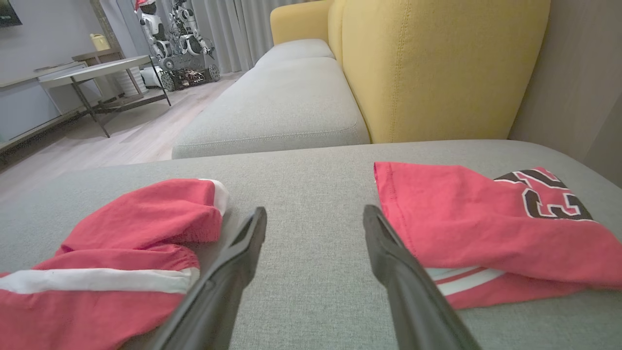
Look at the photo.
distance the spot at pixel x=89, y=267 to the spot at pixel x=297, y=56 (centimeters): 176.5
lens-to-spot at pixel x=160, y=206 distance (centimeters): 22.5
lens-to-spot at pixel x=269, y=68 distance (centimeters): 117.4
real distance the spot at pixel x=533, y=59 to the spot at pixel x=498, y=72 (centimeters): 7.6
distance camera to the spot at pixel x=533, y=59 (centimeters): 45.1
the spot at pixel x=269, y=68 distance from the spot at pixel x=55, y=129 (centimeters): 244.1
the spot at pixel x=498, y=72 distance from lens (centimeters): 45.9
